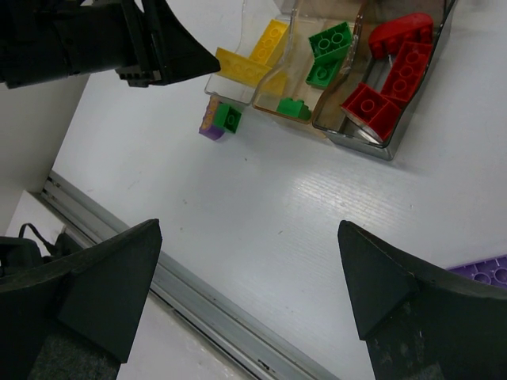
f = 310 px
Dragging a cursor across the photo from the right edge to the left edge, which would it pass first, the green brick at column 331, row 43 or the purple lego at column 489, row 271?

The purple lego

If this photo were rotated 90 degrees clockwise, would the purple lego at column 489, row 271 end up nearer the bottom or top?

Bottom

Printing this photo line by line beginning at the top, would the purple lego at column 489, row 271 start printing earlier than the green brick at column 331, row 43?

No

